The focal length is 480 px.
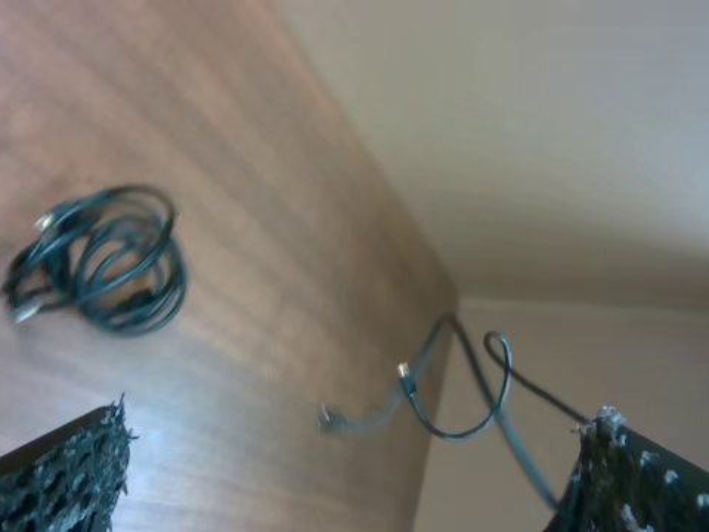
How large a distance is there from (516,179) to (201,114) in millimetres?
469

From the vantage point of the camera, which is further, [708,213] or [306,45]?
[708,213]

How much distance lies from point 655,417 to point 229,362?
770 mm

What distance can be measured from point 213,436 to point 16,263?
26.1 cm

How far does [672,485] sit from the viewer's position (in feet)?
0.22

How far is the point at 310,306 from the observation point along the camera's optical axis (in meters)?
0.65

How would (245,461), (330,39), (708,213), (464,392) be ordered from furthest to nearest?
1. (464,392)
2. (708,213)
3. (330,39)
4. (245,461)

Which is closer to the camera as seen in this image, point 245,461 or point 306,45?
point 245,461

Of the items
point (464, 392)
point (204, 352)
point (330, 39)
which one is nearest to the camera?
point (204, 352)

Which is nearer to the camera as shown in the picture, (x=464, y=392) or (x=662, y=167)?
(x=662, y=167)

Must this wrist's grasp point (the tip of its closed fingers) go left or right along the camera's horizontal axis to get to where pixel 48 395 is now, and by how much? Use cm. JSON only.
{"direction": "left", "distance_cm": 23.8}

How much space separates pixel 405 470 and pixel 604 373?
1.417ft

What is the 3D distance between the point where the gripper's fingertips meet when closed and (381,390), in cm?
74.7

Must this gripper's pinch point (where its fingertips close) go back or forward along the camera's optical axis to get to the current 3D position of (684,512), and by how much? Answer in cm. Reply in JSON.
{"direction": "back", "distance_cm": 3.0}

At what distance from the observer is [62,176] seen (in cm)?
37.9

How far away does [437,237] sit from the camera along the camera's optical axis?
0.94 meters

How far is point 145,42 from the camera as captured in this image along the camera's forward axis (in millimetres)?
438

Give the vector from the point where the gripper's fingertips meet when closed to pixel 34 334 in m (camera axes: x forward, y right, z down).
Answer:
(0.268, -0.243, 0.018)

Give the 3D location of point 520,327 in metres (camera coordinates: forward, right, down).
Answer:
(1.048, 0.366, 0.135)

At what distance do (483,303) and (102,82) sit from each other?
908 mm

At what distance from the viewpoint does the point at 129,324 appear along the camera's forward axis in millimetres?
428

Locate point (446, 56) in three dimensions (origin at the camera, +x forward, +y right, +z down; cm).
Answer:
(57.1, 11.1, -25.0)

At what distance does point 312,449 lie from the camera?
2.163ft

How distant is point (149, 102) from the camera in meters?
0.44

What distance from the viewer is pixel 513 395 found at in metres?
0.98

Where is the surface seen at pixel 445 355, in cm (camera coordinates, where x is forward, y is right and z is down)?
(105.5, 20.1, 19.8)

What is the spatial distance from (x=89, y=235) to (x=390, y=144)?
46.7 cm
